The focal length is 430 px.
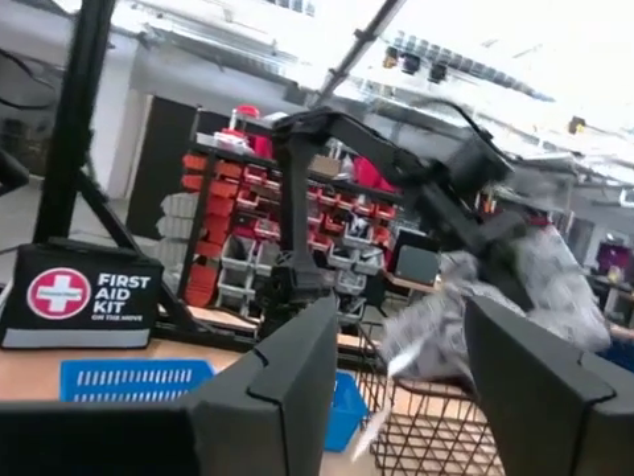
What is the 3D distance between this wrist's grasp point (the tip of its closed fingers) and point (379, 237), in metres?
2.226

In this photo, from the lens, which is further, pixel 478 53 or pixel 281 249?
pixel 478 53

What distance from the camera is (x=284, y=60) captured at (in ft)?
14.805

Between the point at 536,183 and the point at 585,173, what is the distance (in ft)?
1.790

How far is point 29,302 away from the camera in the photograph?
1.855 ft

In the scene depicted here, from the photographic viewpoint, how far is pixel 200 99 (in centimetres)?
462.3

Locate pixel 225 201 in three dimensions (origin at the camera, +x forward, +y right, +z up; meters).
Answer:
(2.474, -0.505, 0.203)

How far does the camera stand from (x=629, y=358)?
2485 mm

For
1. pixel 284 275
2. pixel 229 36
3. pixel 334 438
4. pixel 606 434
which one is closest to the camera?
pixel 606 434

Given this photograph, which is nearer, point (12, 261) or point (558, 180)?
point (12, 261)

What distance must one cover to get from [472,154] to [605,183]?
5.111 metres

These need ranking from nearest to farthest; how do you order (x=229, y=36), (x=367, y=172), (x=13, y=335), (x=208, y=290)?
(x=13, y=335) < (x=367, y=172) < (x=208, y=290) < (x=229, y=36)

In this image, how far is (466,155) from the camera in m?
0.539

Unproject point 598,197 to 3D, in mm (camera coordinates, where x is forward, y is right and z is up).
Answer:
(4575, 3220, 461)

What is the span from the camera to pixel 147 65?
4588 millimetres

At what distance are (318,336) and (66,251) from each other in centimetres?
59.9

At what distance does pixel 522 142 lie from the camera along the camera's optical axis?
15.444 ft

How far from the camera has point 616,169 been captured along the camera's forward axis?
177.14 inches

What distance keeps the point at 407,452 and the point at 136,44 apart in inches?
196.37

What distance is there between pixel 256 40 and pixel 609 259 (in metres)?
4.453

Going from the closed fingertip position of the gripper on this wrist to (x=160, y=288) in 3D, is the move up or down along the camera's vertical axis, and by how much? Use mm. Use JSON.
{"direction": "down", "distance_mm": 55}

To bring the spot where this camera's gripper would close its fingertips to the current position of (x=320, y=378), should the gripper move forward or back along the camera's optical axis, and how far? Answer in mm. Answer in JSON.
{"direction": "back", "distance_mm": 26}

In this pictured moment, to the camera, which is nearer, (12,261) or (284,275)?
(284,275)

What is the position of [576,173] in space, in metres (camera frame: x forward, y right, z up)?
(4.655, 2.995, 0.740)

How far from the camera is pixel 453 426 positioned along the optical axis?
0.629m

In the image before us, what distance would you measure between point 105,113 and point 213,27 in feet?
4.534

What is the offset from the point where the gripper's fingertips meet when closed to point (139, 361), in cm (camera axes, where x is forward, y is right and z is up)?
(39.3, -21.9, -11.9)
